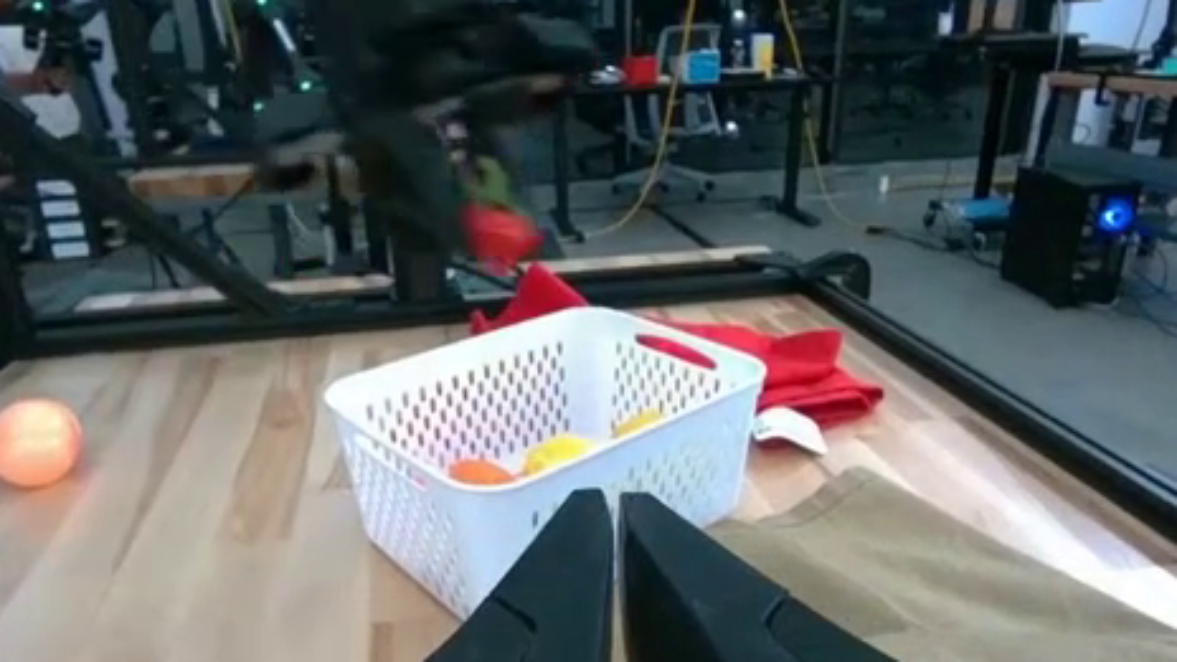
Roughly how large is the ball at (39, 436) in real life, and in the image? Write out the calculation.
Actual span ≈ 5.5 cm
Endpoints: (0, 476), (68, 408)
Apparent span = √((68 − 0)² + (476 − 408)²) = 96 px
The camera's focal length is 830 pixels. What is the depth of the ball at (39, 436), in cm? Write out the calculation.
Distance = focal length × actual span / apparent span = 830 × 5.5 / 96 = 47.6 cm
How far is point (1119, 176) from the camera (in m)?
3.078
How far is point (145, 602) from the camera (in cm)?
40.0
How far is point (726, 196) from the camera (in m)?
4.504
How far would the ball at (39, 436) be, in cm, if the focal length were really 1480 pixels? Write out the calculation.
Distance = focal length × actual span / apparent span = 1480 × 5.5 / 96 = 84.8 cm
